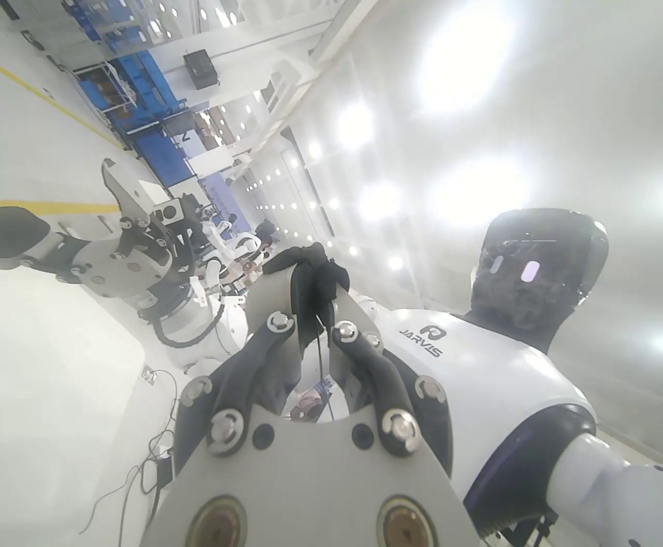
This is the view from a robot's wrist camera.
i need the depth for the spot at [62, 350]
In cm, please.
About 44.2 cm from the camera.
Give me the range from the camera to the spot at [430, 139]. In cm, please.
It's roughly 401.6 cm from the lens.
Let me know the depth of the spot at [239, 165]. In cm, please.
Estimated at 684.3 cm.
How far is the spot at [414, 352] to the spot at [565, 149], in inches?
I'd say 172.2 in.
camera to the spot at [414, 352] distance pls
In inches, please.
Estimated at 13.1 in.
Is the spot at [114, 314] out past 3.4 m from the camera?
no
